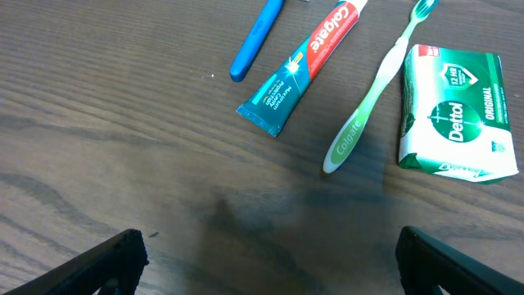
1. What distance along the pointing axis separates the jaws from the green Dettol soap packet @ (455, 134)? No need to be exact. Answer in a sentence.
Ignoring sideways offset, the green Dettol soap packet @ (455, 134) is ahead of the fingertips along the approach axis by 7 centimeters.
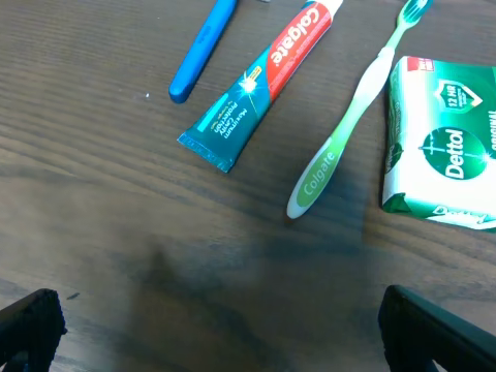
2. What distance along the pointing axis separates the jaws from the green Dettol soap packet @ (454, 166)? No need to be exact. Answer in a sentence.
Ignoring sideways offset, the green Dettol soap packet @ (454, 166) is ahead of the fingertips along the approach axis by 7 centimeters.
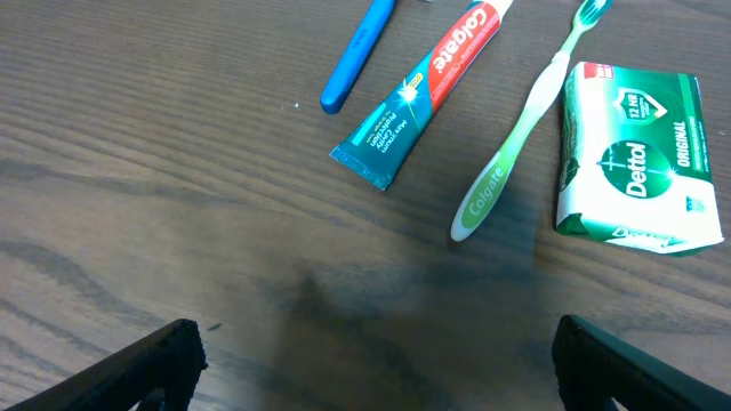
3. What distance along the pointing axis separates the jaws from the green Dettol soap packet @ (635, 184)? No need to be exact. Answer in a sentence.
Ignoring sideways offset, the green Dettol soap packet @ (635, 184) is ahead of the fingertips along the approach axis by 7 centimeters.
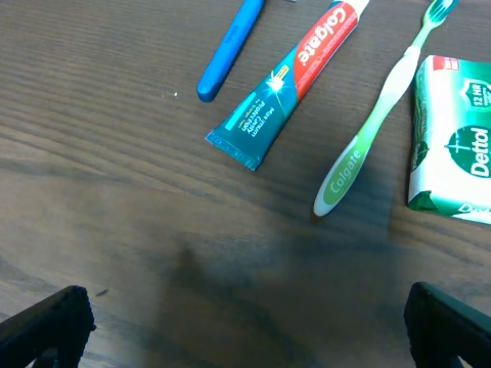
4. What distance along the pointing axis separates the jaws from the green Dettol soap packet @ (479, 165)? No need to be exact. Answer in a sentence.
Ignoring sideways offset, the green Dettol soap packet @ (479, 165) is ahead of the fingertips along the approach axis by 7 centimeters.
